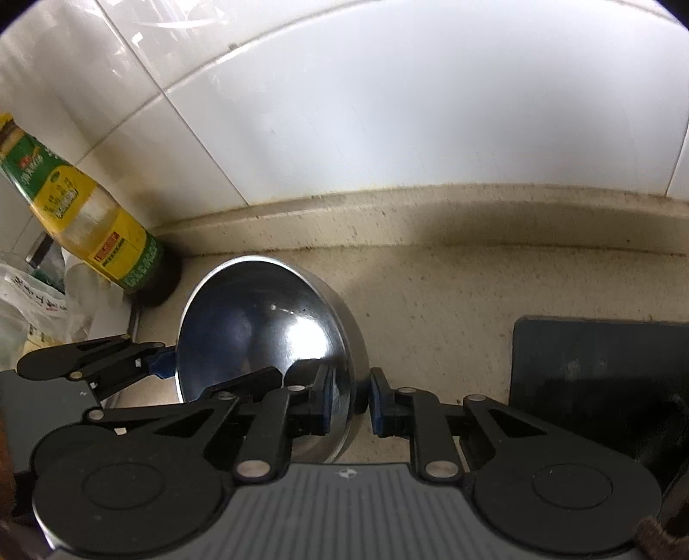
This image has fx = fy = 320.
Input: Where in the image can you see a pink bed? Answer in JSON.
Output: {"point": null}
Input: What is the distance between the camera and the point at (506,53)? (Unit: inches) Answer in JSON.
Output: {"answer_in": 4.1}
